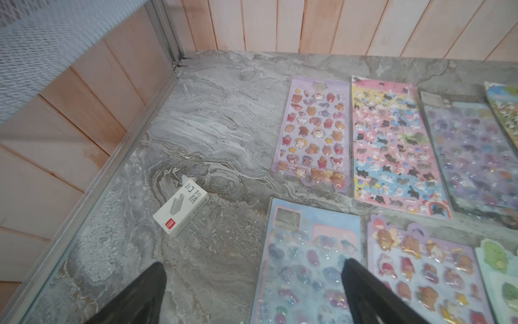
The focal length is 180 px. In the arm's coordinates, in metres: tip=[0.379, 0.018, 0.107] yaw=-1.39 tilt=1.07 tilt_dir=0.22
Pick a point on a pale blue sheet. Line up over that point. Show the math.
Pale blue sheet: at (308, 252)
Spot straight below the gripper: (261, 282)
Gap right in the image ≈ 0.048 m
Gap up in the image ≈ 0.023 m
Image right, in the arm's axes = (cos(yaw), sin(yaw)) = (cos(-1.39), sin(-1.39)) = (0.180, -0.984)
Image up, in the arm's axes = (-sin(yaw), cos(yaw)) = (0.984, 0.180)
Move = gap right × image right + gap up × image up = 0.048 × (0.180, -0.984) + 0.023 × (0.984, 0.180) = (0.031, -0.043) m
Target = tip + move = (0.379, 0.018) + (0.031, -0.043) = (0.410, -0.025) m
Length of the move = √(0.031² + (-0.043)²) = 0.053 m
Already lined up (within 0.02 m)? 0.053 ≥ 0.02, so no
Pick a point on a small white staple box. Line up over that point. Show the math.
Small white staple box: at (181, 208)
Spot straight below the gripper: (261, 282)
Gap right in the image ≈ -0.086 m
Gap up in the image ≈ 0.063 m
Image right, in the arm's axes = (cos(yaw), sin(yaw)) = (cos(-1.39), sin(-1.39)) = (0.180, -0.984)
Image up, in the arm's axes = (-sin(yaw), cos(yaw)) = (0.984, 0.180)
Move = gap right × image right + gap up × image up = -0.086 × (0.180, -0.984) + 0.063 × (0.984, 0.180) = (0.047, 0.096) m
Target = tip + move = (0.379, 0.018) + (0.047, 0.096) = (0.426, 0.114) m
Length of the move = √(0.047² + 0.096²) = 0.107 m
Already lined up (within 0.02 m)? 0.107 ≥ 0.02, so no
